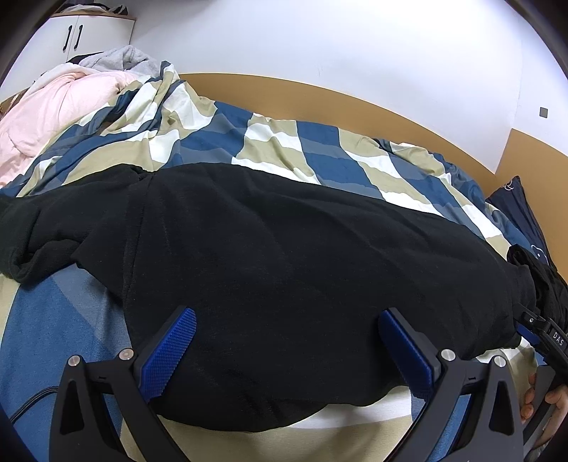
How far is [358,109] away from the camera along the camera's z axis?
2.497 feet

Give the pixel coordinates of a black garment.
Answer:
(284,269)

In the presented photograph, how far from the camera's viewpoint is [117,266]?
109 millimetres

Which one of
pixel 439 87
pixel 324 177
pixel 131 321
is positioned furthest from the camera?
pixel 439 87

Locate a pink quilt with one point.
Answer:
[53,110]

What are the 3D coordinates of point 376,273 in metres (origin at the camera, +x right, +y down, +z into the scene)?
(0.055, 0.018, 0.122)

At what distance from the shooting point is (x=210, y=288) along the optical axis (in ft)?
0.349

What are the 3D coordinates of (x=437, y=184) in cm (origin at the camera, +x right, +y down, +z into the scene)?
(50.7, -19.6, 57.8)

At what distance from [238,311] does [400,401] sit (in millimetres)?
131

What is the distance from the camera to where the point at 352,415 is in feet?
0.334

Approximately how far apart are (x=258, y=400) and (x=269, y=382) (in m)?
0.011

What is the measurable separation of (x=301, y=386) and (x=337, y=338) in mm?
30

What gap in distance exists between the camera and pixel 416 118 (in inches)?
29.34

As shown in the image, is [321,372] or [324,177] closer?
[321,372]

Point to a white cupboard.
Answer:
(89, 36)

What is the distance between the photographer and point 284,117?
2.683ft

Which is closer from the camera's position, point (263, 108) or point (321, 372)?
point (321, 372)

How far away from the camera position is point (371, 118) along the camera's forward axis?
0.772m

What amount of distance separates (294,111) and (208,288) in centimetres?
90.6

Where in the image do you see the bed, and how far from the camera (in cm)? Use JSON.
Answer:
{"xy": [301, 149], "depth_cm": 55.6}

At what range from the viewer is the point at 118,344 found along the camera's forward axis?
0.099 m
